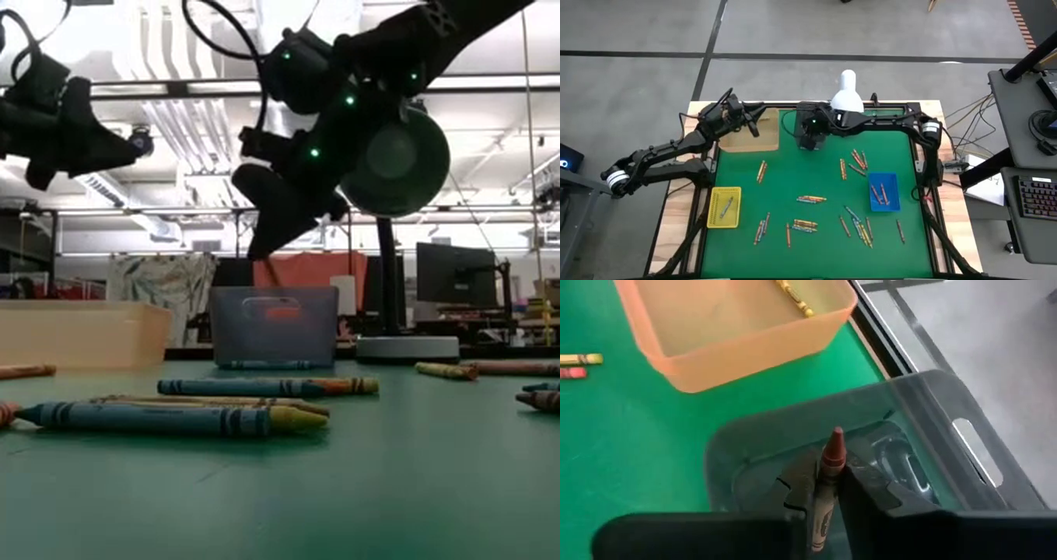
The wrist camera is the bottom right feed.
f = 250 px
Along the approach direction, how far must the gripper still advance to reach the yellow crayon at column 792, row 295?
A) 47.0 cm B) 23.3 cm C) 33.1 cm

B

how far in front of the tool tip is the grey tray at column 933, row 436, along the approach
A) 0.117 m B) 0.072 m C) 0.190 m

A

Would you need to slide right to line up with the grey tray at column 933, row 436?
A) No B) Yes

B

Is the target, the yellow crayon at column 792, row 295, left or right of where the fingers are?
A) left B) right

A

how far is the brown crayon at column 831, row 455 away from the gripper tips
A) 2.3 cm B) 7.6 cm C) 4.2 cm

A

